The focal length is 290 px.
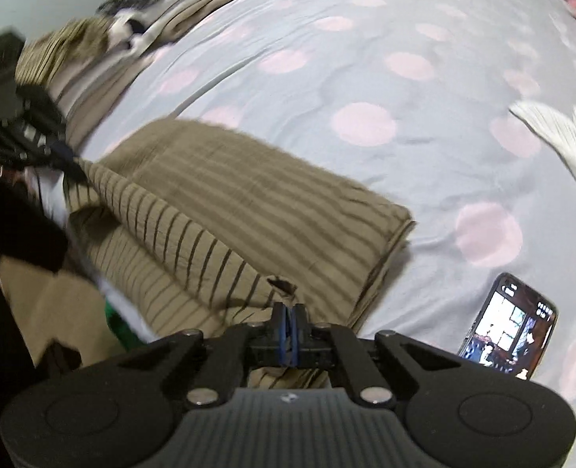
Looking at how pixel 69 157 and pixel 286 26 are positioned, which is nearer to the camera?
pixel 69 157

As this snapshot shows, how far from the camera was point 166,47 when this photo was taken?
501 mm

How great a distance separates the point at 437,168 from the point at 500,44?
0.367 m

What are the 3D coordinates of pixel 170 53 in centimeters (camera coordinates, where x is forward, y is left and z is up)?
(47.7, 23.3, 35.7)

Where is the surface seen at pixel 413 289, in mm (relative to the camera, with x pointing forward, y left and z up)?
(217, -99, -43)

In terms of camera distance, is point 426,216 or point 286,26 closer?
point 426,216

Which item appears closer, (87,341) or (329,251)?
(329,251)

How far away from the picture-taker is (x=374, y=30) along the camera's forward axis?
39.0 cm

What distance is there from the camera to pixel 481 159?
9.97 inches

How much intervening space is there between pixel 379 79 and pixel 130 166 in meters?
0.312

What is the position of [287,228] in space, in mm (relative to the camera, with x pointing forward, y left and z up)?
(202, 1, 4)

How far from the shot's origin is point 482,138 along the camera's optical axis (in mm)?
264

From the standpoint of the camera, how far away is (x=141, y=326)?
25.7cm

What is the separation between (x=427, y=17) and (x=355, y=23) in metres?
0.150

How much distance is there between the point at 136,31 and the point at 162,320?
22.17 inches

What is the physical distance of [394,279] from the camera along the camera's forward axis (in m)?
0.224

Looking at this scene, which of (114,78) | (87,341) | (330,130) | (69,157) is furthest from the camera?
(87,341)

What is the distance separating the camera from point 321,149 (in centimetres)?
29.5

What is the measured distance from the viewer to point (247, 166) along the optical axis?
0.243 metres

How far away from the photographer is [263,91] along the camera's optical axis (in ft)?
1.165

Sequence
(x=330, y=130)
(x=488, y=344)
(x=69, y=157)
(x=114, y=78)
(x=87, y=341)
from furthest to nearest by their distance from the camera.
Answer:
(x=87, y=341), (x=114, y=78), (x=330, y=130), (x=69, y=157), (x=488, y=344)

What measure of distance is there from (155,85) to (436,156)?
0.445 m

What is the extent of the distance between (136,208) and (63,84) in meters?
0.359
